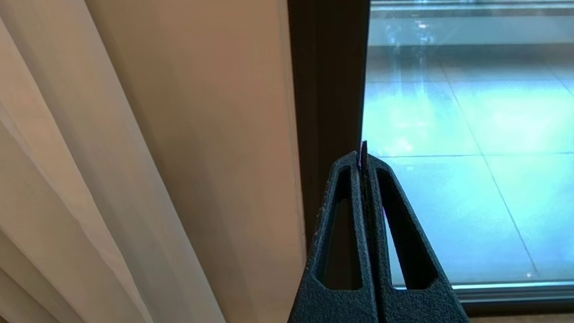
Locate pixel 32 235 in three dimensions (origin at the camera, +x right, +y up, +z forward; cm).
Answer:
(-24.1, -7.2, 39.4)

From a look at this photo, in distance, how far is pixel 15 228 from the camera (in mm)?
387

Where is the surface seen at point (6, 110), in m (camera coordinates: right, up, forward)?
(-0.215, 0.039, 0.329)

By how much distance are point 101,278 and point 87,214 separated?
9.7 cm

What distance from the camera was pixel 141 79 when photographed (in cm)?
42.7

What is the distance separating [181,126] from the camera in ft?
1.523

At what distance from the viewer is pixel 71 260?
423 millimetres

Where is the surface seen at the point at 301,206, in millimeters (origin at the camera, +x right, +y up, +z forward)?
(22, -66, 569)

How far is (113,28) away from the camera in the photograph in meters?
0.396

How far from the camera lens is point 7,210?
37.6 cm

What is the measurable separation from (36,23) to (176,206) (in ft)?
0.967

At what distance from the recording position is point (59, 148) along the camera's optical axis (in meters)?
0.350

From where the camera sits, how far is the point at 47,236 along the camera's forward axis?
15.69 inches

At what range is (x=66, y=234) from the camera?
40.3cm
